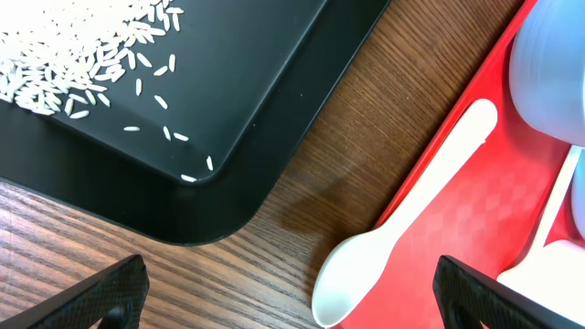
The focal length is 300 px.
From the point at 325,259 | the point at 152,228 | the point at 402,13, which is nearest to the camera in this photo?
the point at 152,228

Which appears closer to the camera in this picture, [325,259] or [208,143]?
[208,143]

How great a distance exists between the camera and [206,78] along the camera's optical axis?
0.130 m

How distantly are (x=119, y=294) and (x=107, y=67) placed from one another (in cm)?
8.7

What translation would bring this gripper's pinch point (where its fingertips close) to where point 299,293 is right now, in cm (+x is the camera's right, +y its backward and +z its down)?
(0.5, -8.3, 4.4)

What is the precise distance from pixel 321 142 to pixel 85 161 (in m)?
0.104

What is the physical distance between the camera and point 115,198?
0.333 feet

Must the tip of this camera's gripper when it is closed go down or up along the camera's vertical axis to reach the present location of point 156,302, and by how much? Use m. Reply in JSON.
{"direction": "down", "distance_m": 0.036}

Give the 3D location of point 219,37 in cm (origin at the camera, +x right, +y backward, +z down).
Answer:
(-3.2, -12.7, -5.5)

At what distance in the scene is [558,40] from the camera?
0.143 metres

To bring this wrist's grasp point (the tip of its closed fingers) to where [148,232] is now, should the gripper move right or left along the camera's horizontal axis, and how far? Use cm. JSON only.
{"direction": "left", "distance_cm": 4.7}

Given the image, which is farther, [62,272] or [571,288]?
[571,288]

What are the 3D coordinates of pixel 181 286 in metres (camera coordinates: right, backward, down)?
(-0.058, -0.153, 0.063)

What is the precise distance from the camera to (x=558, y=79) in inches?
5.66

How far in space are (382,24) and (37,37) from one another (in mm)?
148

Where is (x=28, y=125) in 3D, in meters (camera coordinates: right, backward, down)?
(-0.097, -0.107, -0.015)

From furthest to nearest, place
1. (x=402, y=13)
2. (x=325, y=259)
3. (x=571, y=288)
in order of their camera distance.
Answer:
(x=571, y=288), (x=325, y=259), (x=402, y=13)

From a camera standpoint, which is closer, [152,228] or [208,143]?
[152,228]

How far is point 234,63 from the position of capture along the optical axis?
13.2 centimetres

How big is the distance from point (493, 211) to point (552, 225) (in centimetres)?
6.5

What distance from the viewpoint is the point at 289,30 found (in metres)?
0.136

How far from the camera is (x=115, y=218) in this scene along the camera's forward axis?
93 mm

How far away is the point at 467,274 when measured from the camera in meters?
0.079

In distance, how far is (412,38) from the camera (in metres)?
0.158

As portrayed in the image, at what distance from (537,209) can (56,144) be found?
11.84 inches

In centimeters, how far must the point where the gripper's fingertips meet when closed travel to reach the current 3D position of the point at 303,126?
4.9

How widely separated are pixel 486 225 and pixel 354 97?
145mm
